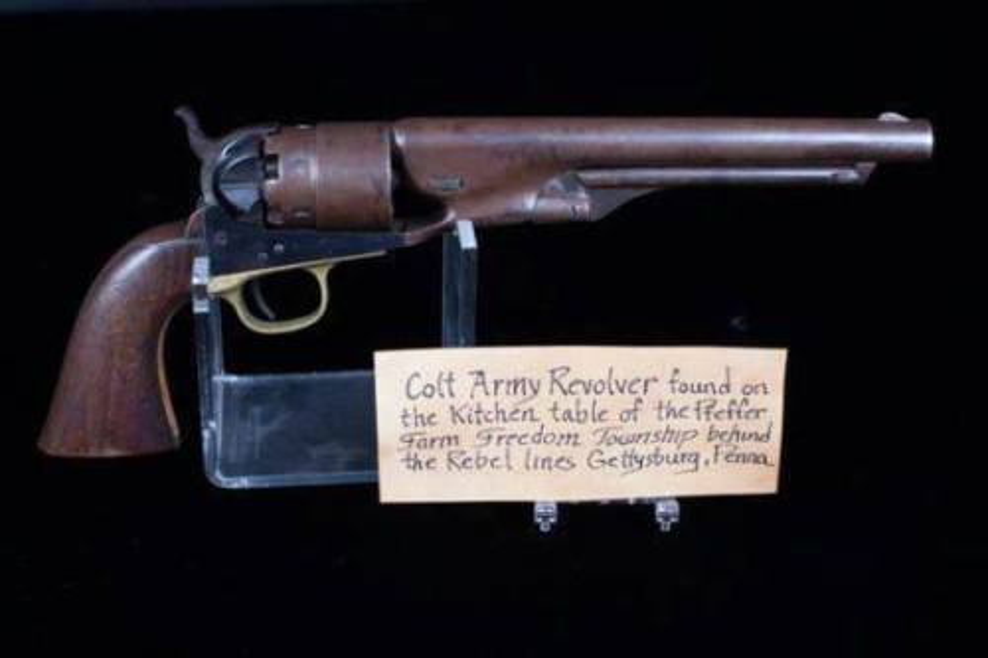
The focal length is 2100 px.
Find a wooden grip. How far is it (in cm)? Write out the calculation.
Position in the image: (123, 354)
Edge pixels: (89, 455), (166, 224)
Apparent size = √((166 − 89)² + (455 − 224)²) = 243 px
True size ≈ 9.5 cm
Depth = focal length × true size / apparent size = 2100 × 9.5 / 243 = 82.1 cm
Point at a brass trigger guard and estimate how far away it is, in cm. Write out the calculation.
Position in the image: (277, 327)
Edge pixels: (210, 293), (378, 253)
Apparent size = √((378 − 210)² + (293 − 253)²) = 173 px
True size ≈ 6.7 cm
Depth = focal length × true size / apparent size = 2100 × 6.7 / 173 = 81.3 cm
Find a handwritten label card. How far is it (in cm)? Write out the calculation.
Position in the image: (577, 423)
Edge pixels: (380, 427), (779, 419)
Apparent size = √((779 − 380)² + (427 − 419)²) = 399 px
True size ≈ 14.8 cm
Depth = focal length × true size / apparent size = 2100 × 14.8 / 399 = 77.9 cm
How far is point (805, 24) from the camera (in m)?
0.908
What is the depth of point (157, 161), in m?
0.929
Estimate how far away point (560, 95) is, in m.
0.915
